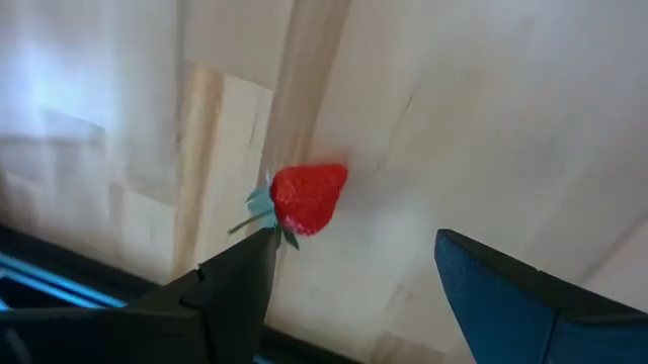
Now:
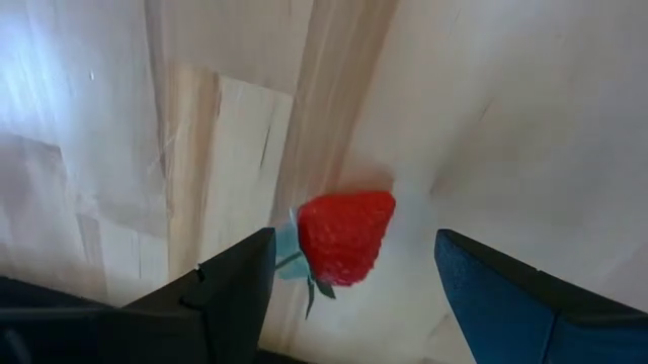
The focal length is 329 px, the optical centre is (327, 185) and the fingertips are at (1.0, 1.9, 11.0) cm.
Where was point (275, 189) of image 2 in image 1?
[260, 162]
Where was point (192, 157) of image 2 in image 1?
[200, 136]
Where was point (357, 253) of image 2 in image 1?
[316, 207]
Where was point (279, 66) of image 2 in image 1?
[264, 65]
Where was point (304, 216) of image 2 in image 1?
[276, 182]
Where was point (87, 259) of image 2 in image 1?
[109, 223]
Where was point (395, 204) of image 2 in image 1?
[347, 174]
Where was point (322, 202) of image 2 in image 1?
[291, 171]
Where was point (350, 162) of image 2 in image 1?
[316, 141]
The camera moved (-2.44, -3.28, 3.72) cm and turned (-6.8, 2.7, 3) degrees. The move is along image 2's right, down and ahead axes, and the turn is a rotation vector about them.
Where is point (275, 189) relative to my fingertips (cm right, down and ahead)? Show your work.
Same point in image 1: (260, 162)
Lens distortion: small
With the camera's turn undone = (260, 162) rotated by (6.8, -2.7, -3) degrees = (240, 126)
Shift in y = 126 - 189 = -63 px
Pixels from centre = 126 - 185 = -59 px
Depth = (focal length × move down - pixels from centre × move ahead) / shift = (329 × (-3.28) - (-59) × 3.72) / (-63) = (-1079.12 - (-219.48)) / (-63) = -859.64 / (-63) = 13.6 cm
Right of the camera = (x - centre x) × depth / focal length = (275 - 327) × 13.6 / 329 = -2.1 cm
Down from the camera = (y - centre y) × depth / focal length = (189 - 185) × 13.6 / 329 = 0.2 cm
From the fingertips = (right, down, depth) - fingertips = (-2.1, 0.2, 13.6) - (1.0, 1.9, 11.0) = (-3.1, -1.7, 2.6) cm
Would closing now pinch that exact spot? no
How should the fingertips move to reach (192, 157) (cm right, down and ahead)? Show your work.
Same point in image 1: (200, 136)
Lens distortion: small
With the camera's turn undone = (200, 136) rotated by (6.8, -2.7, -3) degrees = (175, 101)
Shift in y = 101 - 157 = -56 px
Pixels from centre = 101 - 185 = -84 px
Depth = (focal length × move down - pixels from centre × move ahead) / shift = (329 × (-3.28) - (-84) × 3.72) / (-56) = (-1079.12 - (-312.48)) / (-56) = -766.64 / (-56) = 13.7 cm
Right of the camera = (x - centre x) × depth / focal length = (192 - 327) × 13.7 / 329 = -5.6 cm
Down from the camera = (y - centre y) × depth / focal length = (157 - 185) × 13.7 / 329 = -1.2 cm
From the fingertips = (right, down, depth) - fingertips = (-5.6, -1.2, 13.7) - (1.0, 1.9, 11.0) = (-6.6, -3.1, 2.7) cm
Would closing now pinch that exact spot? no
